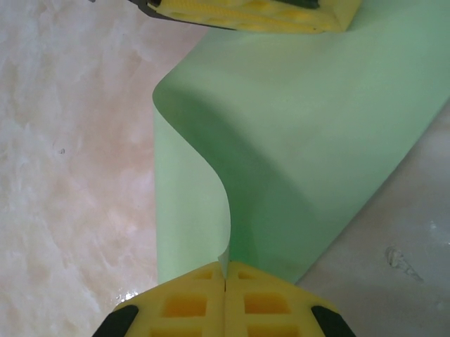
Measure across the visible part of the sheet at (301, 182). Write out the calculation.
Real span ≈ 7.7 cm
Endpoints: (301, 35), (302, 275)
Apparent span = √((302 - 301)² + (275 - 35)²) = 240 px
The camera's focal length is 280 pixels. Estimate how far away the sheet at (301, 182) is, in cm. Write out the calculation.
Distance = focal length × real span / apparent span = 280 × 7.7 / 240 = 9.0 cm
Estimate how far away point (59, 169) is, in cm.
16.6
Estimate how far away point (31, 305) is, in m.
0.166
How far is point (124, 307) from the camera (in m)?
0.063
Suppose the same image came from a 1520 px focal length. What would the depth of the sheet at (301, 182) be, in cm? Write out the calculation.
Distance = focal length × real span / apparent span = 1520 × 7.7 / 240 = 48.8 cm
